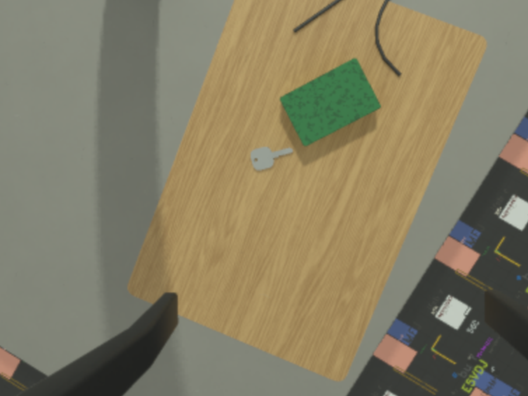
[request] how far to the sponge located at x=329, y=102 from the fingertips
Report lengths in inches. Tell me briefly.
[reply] 11.2 inches from the fingertips.
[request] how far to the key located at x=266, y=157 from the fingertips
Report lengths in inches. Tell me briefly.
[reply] 11.7 inches from the fingertips.
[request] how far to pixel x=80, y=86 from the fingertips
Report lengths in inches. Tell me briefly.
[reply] 16.2 inches from the fingertips.
